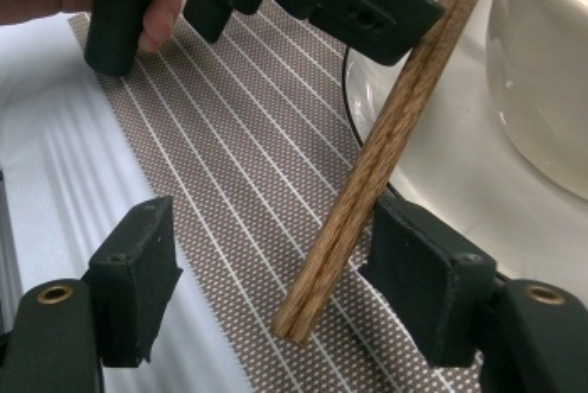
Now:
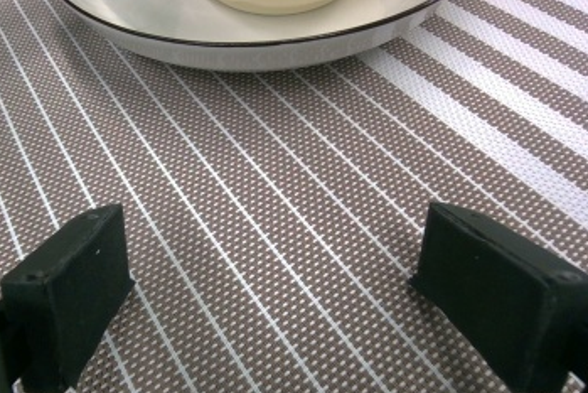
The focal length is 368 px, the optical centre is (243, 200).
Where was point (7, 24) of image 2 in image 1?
[261, 181]
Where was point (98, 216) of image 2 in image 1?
on the gripper
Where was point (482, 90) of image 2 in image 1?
out of view
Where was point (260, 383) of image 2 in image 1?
out of view
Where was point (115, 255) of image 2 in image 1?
on the gripper
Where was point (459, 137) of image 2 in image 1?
out of view
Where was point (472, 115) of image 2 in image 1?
out of view
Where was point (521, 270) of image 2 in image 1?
on the gripper
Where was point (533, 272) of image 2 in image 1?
on the gripper
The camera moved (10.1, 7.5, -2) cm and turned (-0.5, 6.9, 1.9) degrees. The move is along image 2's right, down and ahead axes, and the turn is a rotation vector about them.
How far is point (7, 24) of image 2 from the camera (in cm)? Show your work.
In image 1: (261, 181)
Lens distortion: small
Without the rotation = (261, 181) rotated by (0.5, -6.9, -1.9) degrees = (216, 178)
Disparity in x = 216 - 7 = 209 px
Pixels from centre = 216 - 243 = -27 px
Depth = (focal length * move right - pixels from centre * move ahead) / disparity = (368 * 10.1 - (-27) * (-2)) / 209 = (3716.8 - 54) / 209 = 3662.8 / 209 = 17.5 cm
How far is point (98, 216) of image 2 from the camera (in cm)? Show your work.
In image 1: it moves with the camera, so can't triangulate
Estimated depth ≈ 8.1 cm
